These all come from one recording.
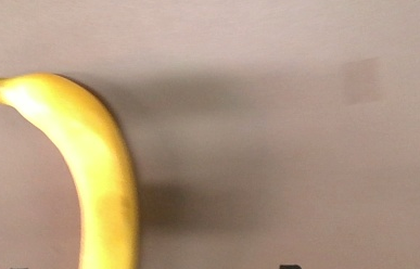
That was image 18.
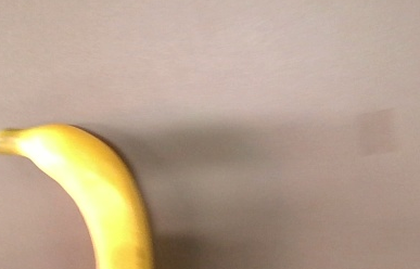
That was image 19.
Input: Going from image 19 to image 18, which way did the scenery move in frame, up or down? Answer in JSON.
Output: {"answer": "up"}
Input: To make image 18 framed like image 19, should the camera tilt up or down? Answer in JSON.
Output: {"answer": "up"}
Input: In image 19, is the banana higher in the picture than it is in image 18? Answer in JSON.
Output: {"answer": "no"}
